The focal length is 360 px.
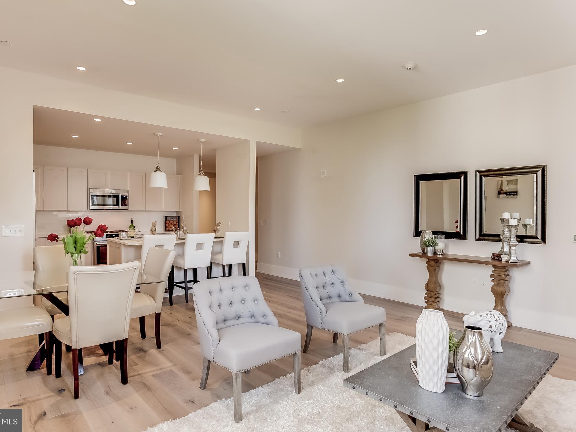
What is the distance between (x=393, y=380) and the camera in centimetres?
192

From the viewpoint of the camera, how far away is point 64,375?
2780 millimetres

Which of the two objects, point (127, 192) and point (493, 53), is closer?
point (493, 53)

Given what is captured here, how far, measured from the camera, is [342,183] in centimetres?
611

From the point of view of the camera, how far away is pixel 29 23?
2921mm

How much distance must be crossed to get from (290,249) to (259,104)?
3.00 m

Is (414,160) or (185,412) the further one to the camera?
(414,160)

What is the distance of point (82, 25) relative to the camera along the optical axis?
9.70 feet

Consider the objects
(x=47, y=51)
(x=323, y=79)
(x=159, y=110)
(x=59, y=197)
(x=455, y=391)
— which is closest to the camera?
(x=455, y=391)

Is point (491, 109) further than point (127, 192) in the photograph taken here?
No

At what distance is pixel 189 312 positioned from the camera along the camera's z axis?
4.68 metres

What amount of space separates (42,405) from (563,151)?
17.4 feet

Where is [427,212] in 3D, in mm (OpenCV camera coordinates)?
(1936, -52, 5042)

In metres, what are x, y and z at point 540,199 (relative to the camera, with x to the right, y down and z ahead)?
(2.81, -0.18, 4.09)

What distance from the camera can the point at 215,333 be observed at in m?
2.37

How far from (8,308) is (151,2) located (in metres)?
3.53

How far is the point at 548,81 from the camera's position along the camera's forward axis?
408cm

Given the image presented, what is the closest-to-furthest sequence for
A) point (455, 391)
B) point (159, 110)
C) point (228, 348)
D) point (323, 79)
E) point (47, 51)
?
point (455, 391)
point (228, 348)
point (47, 51)
point (323, 79)
point (159, 110)

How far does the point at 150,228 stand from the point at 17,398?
5973mm

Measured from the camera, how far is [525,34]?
10.5 ft

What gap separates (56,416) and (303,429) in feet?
5.12

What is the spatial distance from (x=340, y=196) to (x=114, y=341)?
4.26m

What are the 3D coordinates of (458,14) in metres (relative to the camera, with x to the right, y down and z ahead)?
(1.34, -1.59, 2.86)
